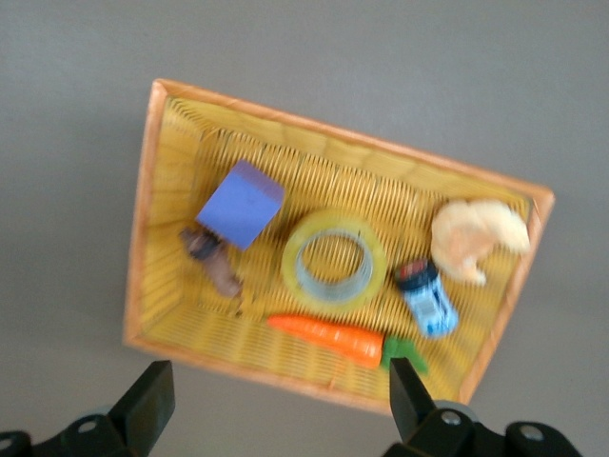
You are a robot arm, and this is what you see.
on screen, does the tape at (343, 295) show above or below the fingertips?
above
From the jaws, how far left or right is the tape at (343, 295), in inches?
2.1 inches to the right
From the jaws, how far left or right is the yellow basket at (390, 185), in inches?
4.2 inches to the right
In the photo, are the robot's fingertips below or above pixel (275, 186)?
below
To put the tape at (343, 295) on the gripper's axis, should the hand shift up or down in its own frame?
down
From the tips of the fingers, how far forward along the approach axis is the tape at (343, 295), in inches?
9.5 inches
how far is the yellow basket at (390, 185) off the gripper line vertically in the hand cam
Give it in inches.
3.2 inches up
